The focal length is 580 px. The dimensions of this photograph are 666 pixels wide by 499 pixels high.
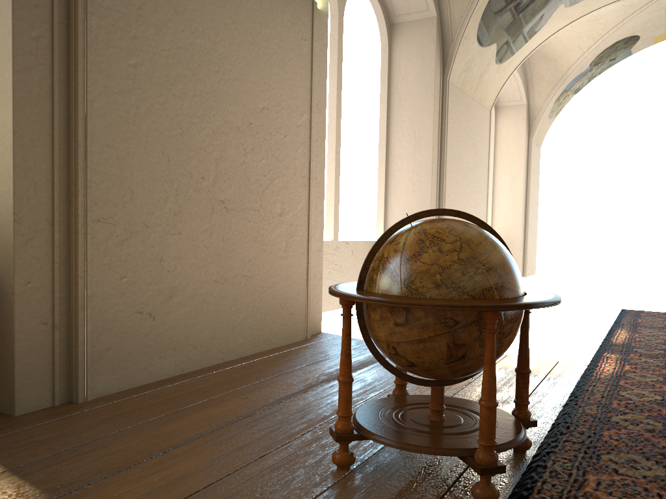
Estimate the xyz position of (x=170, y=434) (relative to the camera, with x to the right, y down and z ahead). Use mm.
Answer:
(-1020, 1091, 3626)

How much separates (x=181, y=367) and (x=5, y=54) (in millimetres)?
2782

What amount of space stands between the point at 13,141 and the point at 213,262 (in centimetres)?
206

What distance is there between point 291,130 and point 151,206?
2235mm

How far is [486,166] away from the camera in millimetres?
13409

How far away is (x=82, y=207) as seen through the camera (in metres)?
4.18

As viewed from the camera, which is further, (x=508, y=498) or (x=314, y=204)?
(x=314, y=204)

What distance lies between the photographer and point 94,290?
4.30m

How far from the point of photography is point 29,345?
397 centimetres

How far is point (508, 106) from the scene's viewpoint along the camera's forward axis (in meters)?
17.5

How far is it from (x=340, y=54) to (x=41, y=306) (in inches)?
267

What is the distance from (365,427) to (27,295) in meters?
2.50

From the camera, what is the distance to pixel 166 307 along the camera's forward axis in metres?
4.94

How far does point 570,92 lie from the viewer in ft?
58.6

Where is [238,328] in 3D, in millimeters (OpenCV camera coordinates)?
(-950, 678, 5790)

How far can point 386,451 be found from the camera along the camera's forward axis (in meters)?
3.42

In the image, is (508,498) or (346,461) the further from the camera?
(346,461)

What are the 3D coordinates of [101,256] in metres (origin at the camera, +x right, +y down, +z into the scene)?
(-1.74, -0.04, 4.34)

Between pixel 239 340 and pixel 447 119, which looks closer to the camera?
pixel 239 340

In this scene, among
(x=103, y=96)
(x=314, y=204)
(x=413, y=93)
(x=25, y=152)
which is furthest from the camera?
(x=413, y=93)

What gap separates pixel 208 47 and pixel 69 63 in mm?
1438

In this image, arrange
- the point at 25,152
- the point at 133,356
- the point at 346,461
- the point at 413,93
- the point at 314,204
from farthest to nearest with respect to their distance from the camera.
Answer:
the point at 413,93 > the point at 314,204 > the point at 133,356 > the point at 25,152 > the point at 346,461

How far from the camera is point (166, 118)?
484cm
